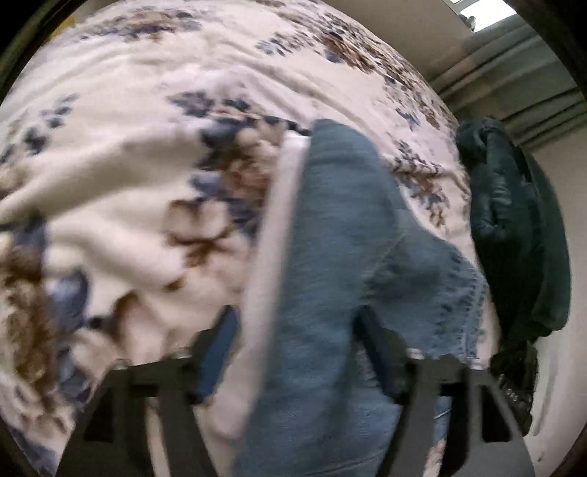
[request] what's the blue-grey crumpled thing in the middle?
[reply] it looks like a piece of soft cloth, maybe a garment, bunched up with folds in it.
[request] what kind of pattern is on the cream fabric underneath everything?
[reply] it has a floral print with brown and dark blue flowers.
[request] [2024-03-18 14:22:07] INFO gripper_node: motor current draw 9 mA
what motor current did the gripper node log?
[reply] it logged a motor current draw of 9 mA.
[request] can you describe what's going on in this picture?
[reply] a gripper with two dark, blurry fingers is reaching over a bed or similar soft surface covered in printed fabric. a bunched-up blue-grey cloth lies in front of it next to something pale, and there's a dark green item off to the right. some lighter fabric shows in the top right corner.
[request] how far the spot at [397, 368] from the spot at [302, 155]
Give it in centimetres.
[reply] 15.6 cm
